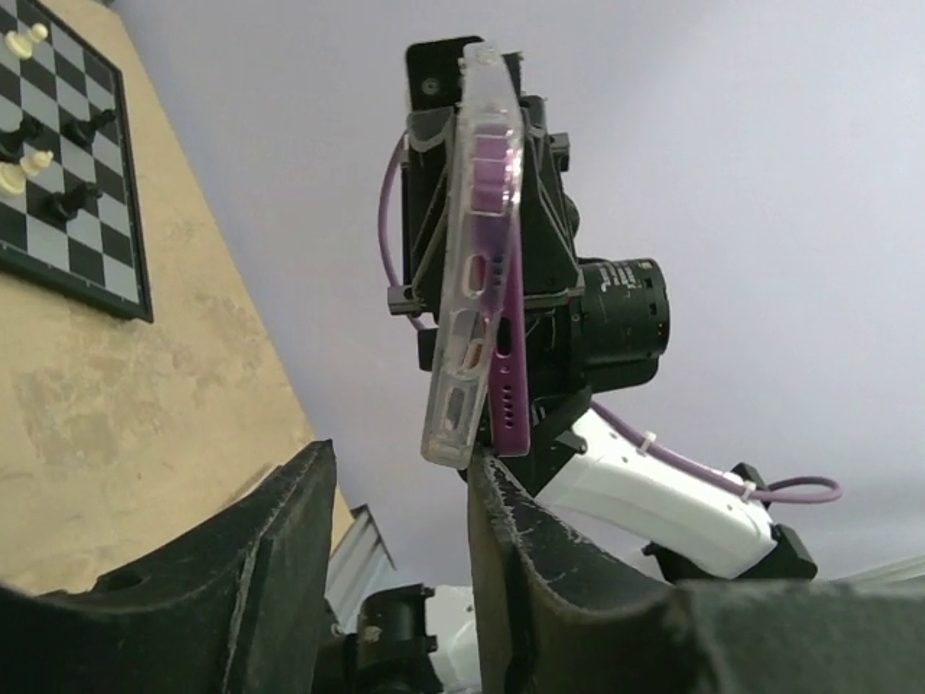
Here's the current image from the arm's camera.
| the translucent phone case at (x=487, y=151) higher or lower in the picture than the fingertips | Higher. |
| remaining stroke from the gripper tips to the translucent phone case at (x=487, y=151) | 2.1 centimeters. |
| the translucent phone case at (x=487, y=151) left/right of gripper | Right. |
